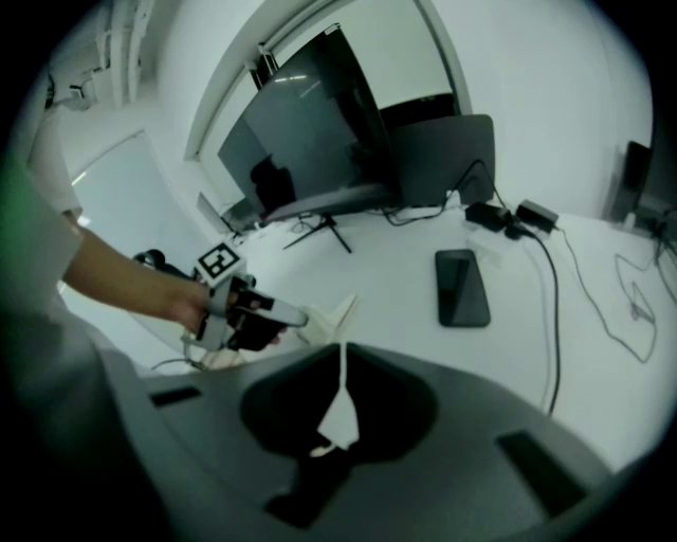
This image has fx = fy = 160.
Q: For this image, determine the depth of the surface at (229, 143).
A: Approx. 389 millimeters
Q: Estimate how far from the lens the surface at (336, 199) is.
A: Approx. 397 millimeters
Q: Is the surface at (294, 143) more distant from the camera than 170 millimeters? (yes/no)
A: Yes
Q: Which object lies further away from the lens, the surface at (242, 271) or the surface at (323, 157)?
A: The surface at (323, 157)
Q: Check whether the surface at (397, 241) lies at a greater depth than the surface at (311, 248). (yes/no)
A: No
